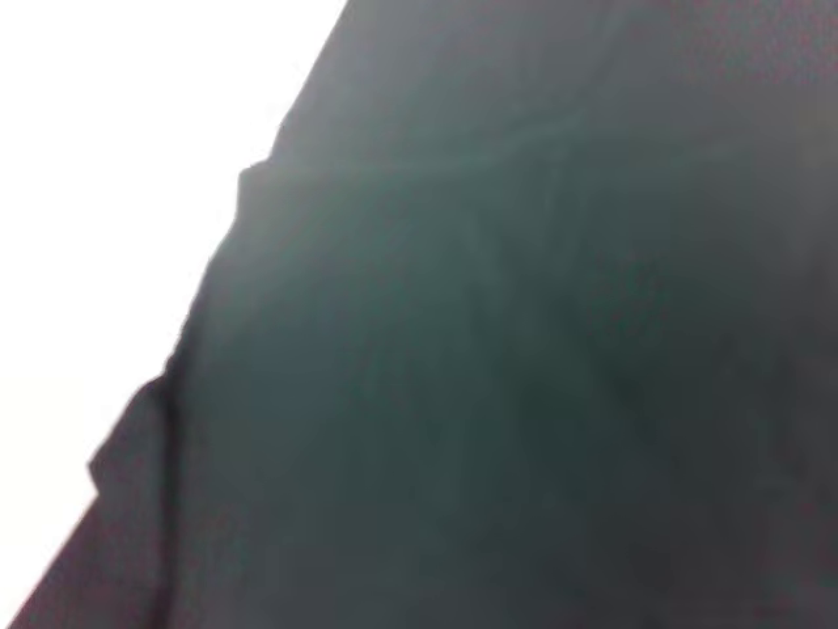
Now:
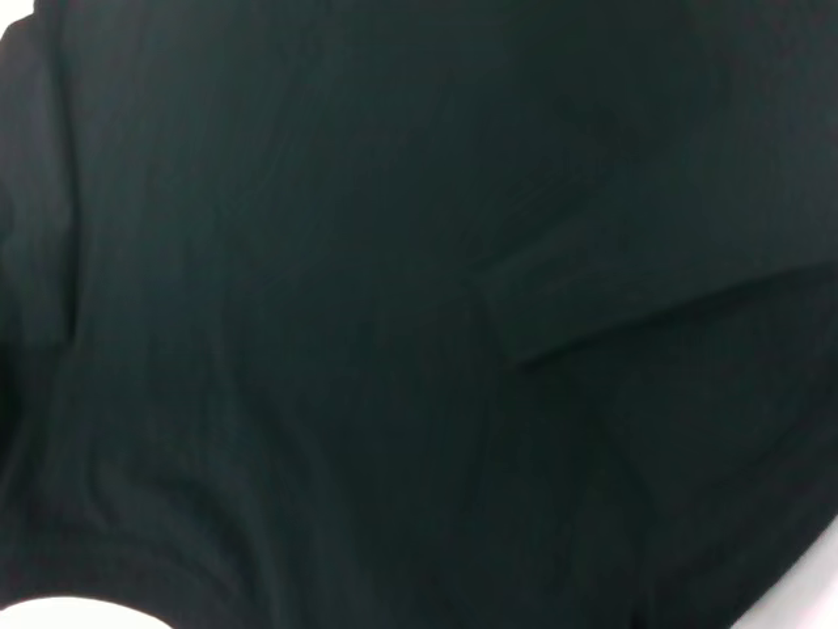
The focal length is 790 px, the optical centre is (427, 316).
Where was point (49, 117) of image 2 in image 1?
[144, 464]
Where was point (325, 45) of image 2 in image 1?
[429, 489]
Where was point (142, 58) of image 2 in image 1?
[247, 435]
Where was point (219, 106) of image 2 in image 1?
[317, 512]
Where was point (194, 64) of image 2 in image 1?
[298, 461]
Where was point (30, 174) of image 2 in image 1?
[113, 517]
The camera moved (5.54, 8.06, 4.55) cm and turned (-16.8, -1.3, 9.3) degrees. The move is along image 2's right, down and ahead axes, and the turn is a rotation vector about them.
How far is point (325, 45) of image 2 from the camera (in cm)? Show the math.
Match in image 1: (429, 489)
Lens distortion: small
Corrected for the turn = (429, 489) rotated by (16.8, 1.3, -9.3) degrees = (456, 252)
Parallax in y = 252 - 45 = 207 px
Pixels from centre = 252 - 316 = -64 px
Depth = (focal length * move down - pixels from centre * move ahead) / parallax = (790 * 8.06 - (-64) * 4.55) / 207 = (6367.4 - (-291.2)) / 207 = 6658.6 / 207 = 32.2 cm
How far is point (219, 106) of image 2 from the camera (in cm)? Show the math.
Match in image 1: (317, 512)
Lens distortion: small
Corrected for the turn = (317, 512) rotated by (16.8, 1.3, -9.3) degrees = (352, 290)
Parallax in y = 290 - 106 = 184 px
Pixels from centre = 290 - 316 = -26 px
Depth = (focal length * move down - pixels from centre * move ahead) / parallax = (790 * 8.06 - (-26) * 4.55) / 184 = (6367.4 - (-118.3)) / 184 = 6485.7 / 184 = 35.2 cm
